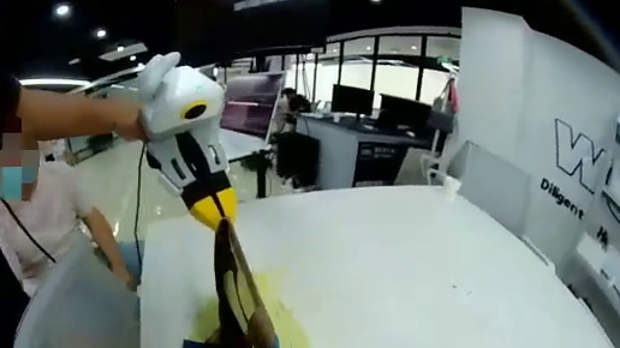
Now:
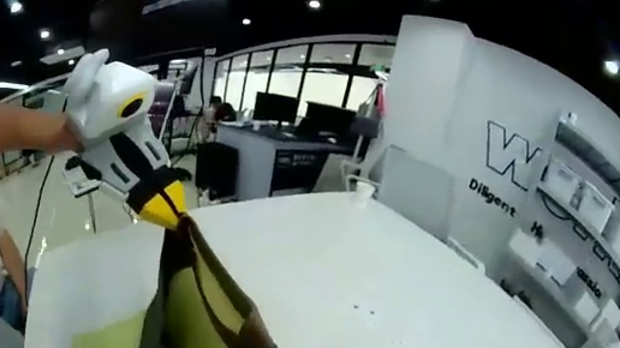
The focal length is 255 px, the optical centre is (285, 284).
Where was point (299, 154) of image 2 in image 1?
[380, 146]
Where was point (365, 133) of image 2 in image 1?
[442, 128]
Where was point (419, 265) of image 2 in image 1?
[501, 258]
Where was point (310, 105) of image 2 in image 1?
[384, 97]
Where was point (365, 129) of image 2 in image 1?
[441, 123]
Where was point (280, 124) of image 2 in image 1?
[358, 116]
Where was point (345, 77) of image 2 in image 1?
[415, 70]
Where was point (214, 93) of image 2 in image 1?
[285, 84]
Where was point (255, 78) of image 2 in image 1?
[325, 70]
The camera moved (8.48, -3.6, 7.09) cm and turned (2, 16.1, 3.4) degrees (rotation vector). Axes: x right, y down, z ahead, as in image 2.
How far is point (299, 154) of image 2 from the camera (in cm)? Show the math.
In image 1: (380, 146)
Lens distortion: too large to triangulate
Depth by eye ≈ 205.4 cm
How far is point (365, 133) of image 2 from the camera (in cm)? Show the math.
In image 1: (442, 128)
Lens distortion: too large to triangulate
Depth by eye ≈ 208.3 cm
